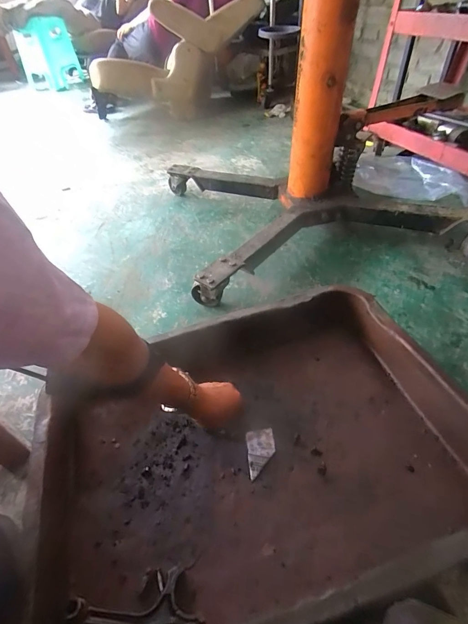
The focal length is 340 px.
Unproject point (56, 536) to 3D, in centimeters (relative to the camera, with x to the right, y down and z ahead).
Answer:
(-26.9, 33.6, 50.6)

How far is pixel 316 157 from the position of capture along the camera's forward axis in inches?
34.68

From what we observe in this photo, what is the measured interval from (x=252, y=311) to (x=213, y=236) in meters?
0.44

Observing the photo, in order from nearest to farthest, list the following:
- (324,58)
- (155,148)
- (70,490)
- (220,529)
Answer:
(220,529) < (70,490) < (324,58) < (155,148)

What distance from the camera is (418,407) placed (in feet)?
1.98

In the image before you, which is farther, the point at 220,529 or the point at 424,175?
the point at 424,175

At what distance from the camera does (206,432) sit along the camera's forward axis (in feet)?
1.95

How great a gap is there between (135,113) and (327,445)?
198.0 cm

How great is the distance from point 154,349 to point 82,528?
0.30m

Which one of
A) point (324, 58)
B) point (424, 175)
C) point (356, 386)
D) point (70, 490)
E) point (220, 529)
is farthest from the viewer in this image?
point (424, 175)

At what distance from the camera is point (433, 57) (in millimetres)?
1362

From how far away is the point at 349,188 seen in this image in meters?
0.99

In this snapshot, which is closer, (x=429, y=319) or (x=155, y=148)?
(x=429, y=319)

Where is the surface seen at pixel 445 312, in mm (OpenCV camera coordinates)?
(451, 0, 755)

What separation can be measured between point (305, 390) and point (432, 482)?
0.22 m

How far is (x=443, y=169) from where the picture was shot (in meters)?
1.04

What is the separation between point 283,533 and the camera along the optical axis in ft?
1.61

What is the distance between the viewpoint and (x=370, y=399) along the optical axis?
629 mm

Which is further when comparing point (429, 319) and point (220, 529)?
point (429, 319)

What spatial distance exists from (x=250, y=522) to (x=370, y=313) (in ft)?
1.35

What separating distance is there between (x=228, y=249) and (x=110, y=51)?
2116 mm

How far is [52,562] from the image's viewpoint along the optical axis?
1.580 feet

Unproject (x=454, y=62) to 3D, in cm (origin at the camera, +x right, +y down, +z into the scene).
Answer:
(84.1, -96.0, 131.0)
